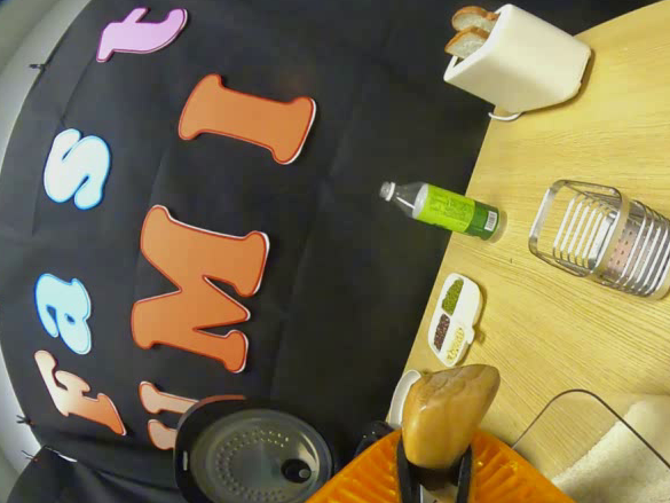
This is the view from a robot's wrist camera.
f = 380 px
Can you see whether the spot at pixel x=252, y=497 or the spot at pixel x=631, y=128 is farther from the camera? The spot at pixel x=252, y=497
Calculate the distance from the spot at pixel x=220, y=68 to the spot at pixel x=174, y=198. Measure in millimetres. About 339 mm
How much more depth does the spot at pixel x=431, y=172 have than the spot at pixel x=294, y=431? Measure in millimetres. About 338 mm
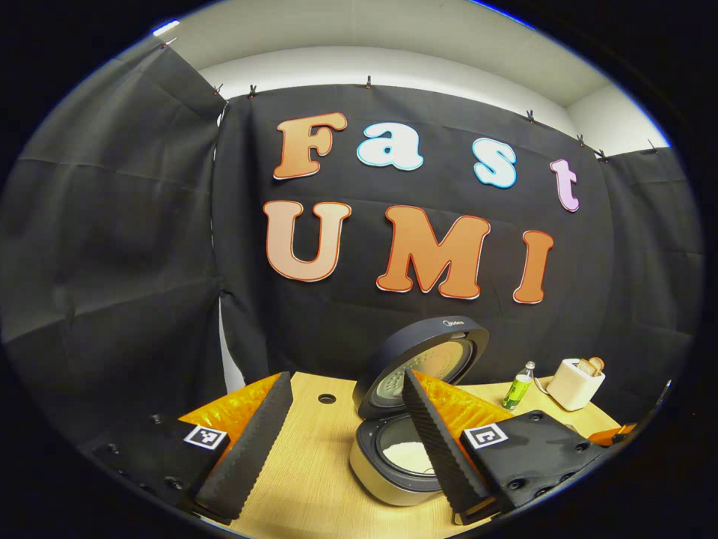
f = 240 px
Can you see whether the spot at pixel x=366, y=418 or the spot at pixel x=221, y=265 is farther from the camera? The spot at pixel x=221, y=265
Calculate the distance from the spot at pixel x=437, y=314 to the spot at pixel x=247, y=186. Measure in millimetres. About 907 mm
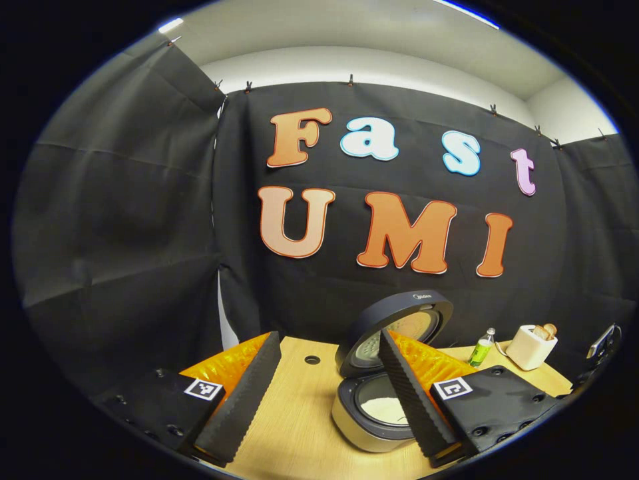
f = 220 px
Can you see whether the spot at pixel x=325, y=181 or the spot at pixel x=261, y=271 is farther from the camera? The spot at pixel x=261, y=271
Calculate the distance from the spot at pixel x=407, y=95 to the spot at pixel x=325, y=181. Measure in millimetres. About 638 mm
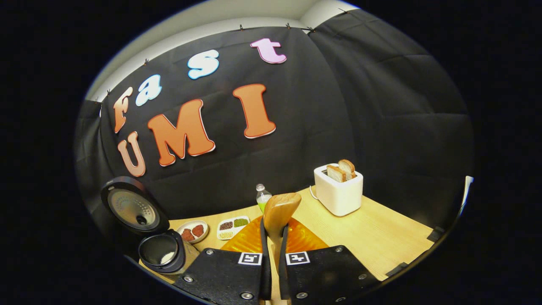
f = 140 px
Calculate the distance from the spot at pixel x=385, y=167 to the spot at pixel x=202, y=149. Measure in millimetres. About 997 mm
